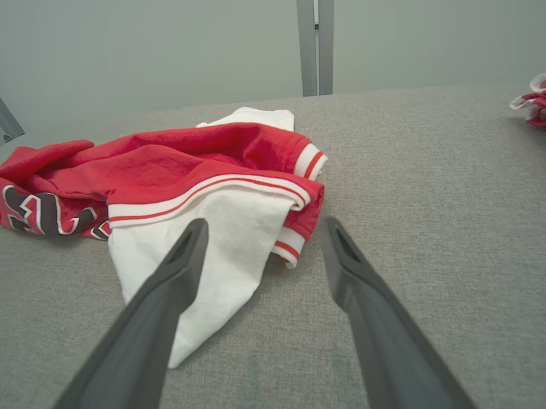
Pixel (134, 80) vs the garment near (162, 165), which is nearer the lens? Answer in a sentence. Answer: Of the garment near (162, 165) and pixel (134, 80), the one nearer the lens is the garment near (162, 165).
